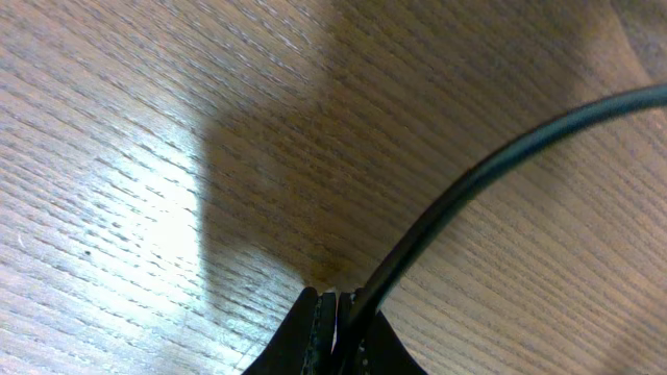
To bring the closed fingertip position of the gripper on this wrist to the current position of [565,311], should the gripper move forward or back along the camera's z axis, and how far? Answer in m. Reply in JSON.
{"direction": "forward", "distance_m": 0.024}

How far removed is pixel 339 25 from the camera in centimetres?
8.1

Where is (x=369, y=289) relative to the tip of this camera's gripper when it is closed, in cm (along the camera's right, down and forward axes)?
(1.1, -0.3, 0.8)

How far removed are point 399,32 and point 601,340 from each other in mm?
134

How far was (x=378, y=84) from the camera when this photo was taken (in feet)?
0.285

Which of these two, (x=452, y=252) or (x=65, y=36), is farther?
(x=452, y=252)

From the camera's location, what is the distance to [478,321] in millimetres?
115

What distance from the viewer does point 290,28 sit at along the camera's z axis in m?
0.080

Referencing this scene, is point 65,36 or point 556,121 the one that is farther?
point 556,121

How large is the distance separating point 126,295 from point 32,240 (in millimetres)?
27

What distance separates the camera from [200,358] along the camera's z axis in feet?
0.344

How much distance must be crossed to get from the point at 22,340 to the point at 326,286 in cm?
8.7

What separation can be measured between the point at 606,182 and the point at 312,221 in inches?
3.63

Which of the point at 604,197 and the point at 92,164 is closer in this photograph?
the point at 92,164

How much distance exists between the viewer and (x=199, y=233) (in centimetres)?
9.2

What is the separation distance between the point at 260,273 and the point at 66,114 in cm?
6.2

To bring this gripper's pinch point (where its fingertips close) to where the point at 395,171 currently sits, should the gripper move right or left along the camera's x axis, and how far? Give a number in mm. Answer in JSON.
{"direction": "right", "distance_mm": 17}

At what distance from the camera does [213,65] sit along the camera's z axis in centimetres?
8.0

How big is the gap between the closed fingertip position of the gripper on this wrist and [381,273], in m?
0.018

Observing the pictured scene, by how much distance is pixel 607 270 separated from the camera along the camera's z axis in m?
0.115

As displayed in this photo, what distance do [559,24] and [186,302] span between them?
0.421 ft

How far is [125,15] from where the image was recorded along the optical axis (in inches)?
2.94

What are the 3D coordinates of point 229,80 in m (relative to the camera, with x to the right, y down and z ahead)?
(-0.026, -0.026, 0.082)

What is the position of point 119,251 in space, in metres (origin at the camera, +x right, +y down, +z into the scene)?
(-0.059, 0.017, 0.091)

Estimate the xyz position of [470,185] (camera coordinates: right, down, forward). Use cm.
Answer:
(3.9, -0.1, 9.9)
